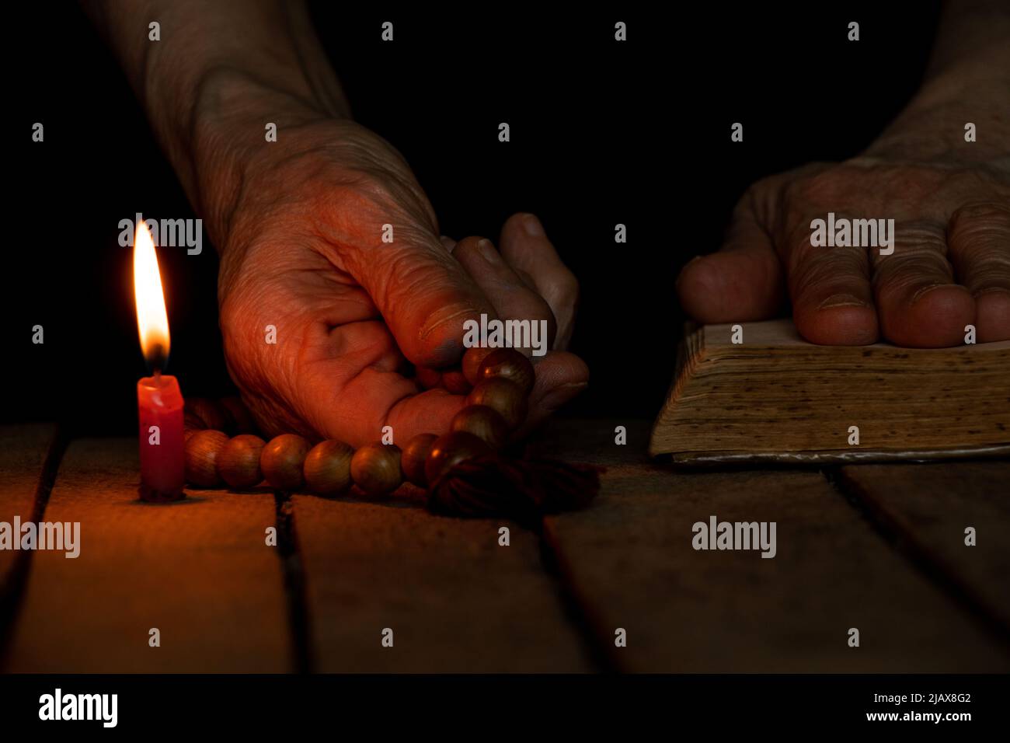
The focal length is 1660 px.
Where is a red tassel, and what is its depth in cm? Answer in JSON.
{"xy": [513, 487], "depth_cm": 47.8}
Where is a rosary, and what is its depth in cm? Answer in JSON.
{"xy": [423, 457], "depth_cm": 50.0}
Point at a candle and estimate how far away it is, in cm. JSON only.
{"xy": [155, 385], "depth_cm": 50.7}
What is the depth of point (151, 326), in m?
0.508
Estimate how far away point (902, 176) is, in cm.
65.5
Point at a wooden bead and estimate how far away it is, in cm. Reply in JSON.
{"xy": [453, 453], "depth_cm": 48.2}
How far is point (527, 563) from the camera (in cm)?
45.0
